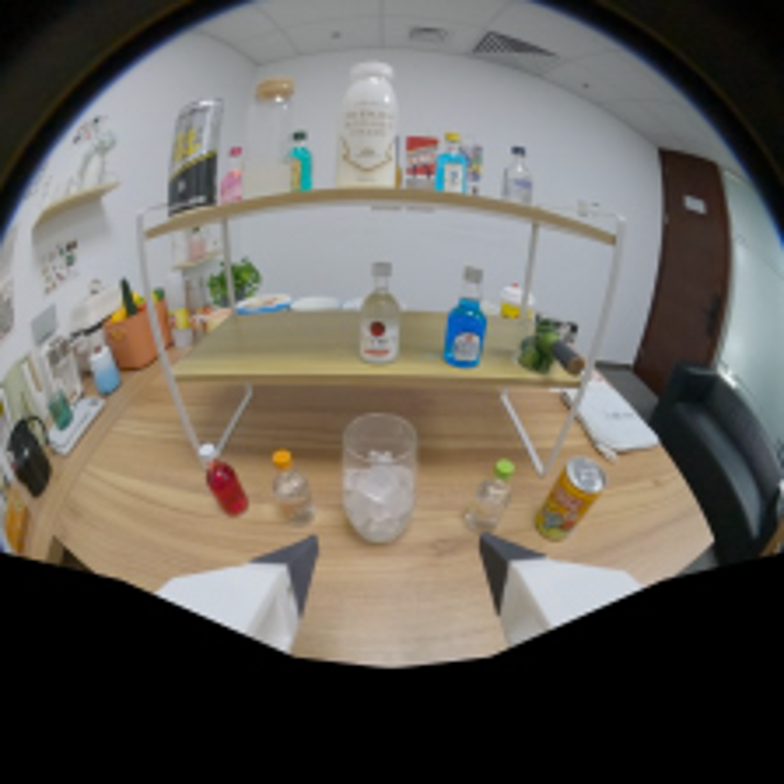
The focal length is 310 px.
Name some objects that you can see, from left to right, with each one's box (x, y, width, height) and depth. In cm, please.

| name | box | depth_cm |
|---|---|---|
| two-tier wooden shelf | [136, 189, 490, 283] | 33.5 |
| yellow beverage can | [175, 308, 17, 21] | 66.1 |
| small red bottle | [200, 444, 48, 70] | 28.5 |
| clear liquor bottle | [273, 452, 42, 73] | 28.5 |
| glass with ice | [343, 413, 73, 129] | 30.4 |
| clear liquor bottle | [360, 262, 39, 102] | 27.5 |
| blue liquor bottle | [434, 133, 35, 59] | 27.6 |
| blue liquor bottle | [444, 266, 42, 102] | 27.9 |
| clear liquor bottle | [462, 458, 52, 74] | 27.8 |
| clear bottle green cap | [494, 458, 20, 22] | 27.3 |
| clear liquor bottle | [500, 147, 32, 59] | 28.3 |
| yellow beverage can | [536, 458, 70, 84] | 25.4 |

